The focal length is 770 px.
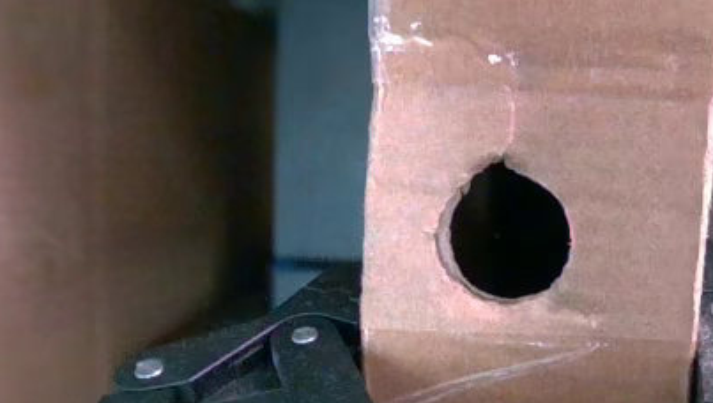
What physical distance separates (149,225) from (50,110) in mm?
82

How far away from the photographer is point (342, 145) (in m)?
0.46

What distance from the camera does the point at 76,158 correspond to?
0.31 metres

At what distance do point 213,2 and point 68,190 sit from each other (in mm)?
135

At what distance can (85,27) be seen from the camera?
12.12 inches

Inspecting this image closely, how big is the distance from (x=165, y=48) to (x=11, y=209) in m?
0.11

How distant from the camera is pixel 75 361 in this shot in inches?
12.55

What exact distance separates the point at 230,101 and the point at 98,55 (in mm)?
116

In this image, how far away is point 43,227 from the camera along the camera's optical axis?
0.970 ft

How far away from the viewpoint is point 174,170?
37.9 cm

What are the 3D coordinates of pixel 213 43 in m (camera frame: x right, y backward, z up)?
(-0.069, -0.406, 0.079)

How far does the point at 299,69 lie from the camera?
1.505 feet

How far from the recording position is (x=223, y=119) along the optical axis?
425mm

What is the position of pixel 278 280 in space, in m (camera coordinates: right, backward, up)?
(-0.044, -0.477, -0.047)

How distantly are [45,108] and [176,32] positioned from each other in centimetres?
9.4

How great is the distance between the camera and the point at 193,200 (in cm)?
39.8

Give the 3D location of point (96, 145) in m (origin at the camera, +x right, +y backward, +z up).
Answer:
(-0.097, -0.321, 0.021)

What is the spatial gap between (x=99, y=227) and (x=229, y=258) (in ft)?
0.40
